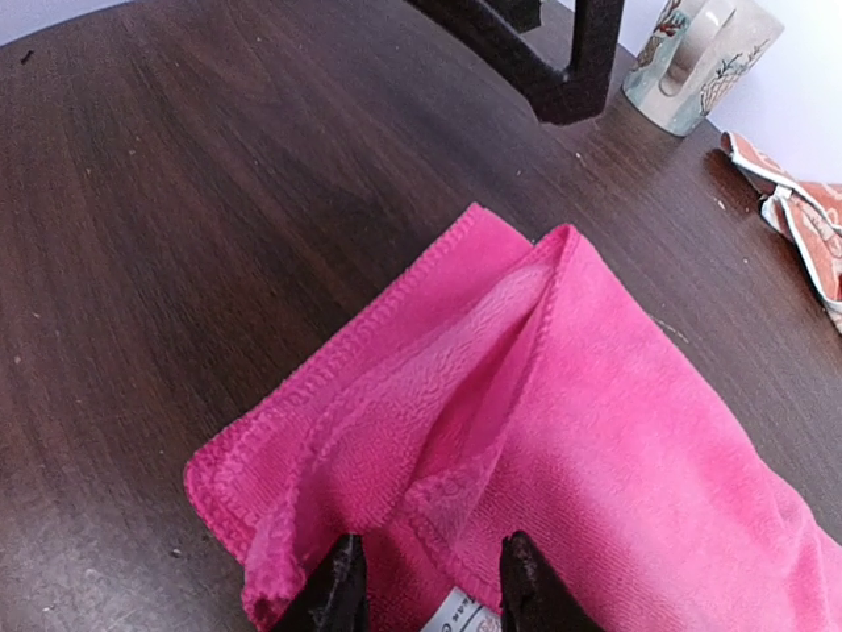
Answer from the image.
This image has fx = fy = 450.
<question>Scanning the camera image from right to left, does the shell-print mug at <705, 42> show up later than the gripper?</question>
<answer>no</answer>
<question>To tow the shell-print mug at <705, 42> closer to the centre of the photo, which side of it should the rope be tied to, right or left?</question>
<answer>left</answer>
